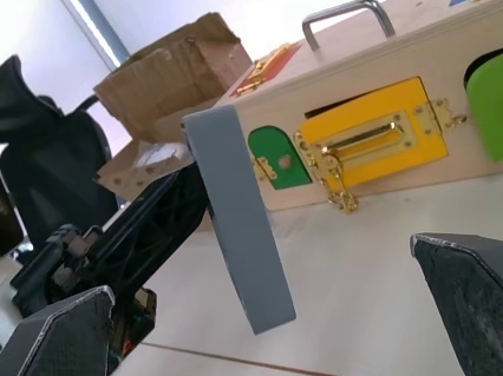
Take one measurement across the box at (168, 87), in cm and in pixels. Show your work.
Real span ≈ 20.7 cm
Opposite edges: (124, 125), (232, 33)
Apparent span = √((232 − 124)² + (125 − 33)²) = 142 px
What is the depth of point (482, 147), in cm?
34.4
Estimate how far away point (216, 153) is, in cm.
16.2
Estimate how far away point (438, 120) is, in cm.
34.1
